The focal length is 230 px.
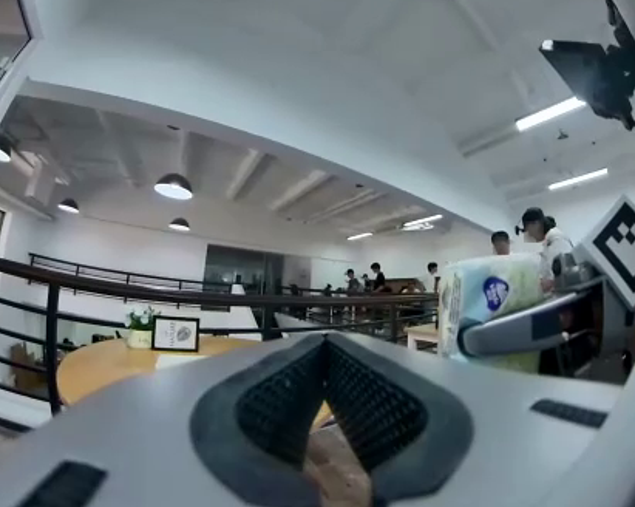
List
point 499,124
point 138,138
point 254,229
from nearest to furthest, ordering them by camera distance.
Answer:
point 499,124 → point 138,138 → point 254,229

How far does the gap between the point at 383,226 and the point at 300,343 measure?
20.107 feet

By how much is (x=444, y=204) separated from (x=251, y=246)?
496.0 cm

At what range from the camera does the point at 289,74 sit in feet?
5.74

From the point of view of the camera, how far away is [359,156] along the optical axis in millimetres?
2023

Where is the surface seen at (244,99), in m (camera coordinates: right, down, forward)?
(-0.560, -1.151, 1.489)

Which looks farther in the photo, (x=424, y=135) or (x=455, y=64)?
(x=424, y=135)

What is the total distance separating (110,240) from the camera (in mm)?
4532

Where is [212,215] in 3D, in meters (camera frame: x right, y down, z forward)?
(-2.783, -0.958, 5.800)

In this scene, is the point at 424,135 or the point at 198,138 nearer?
the point at 424,135

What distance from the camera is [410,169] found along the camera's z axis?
8.076 feet

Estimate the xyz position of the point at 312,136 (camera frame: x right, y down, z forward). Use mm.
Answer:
(-41, -961, 1767)

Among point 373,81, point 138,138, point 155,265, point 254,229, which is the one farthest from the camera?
point 254,229

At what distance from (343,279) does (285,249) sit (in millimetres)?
1852

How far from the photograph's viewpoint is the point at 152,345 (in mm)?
813

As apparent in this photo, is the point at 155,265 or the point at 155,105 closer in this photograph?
the point at 155,105

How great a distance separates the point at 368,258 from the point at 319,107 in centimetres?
507.7

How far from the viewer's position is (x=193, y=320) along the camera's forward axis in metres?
0.92

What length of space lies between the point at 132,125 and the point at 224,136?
3.16 m

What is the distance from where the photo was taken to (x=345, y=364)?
0.10m

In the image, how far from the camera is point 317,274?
6.28 meters

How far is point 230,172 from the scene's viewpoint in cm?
482.9

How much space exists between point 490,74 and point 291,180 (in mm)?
4267
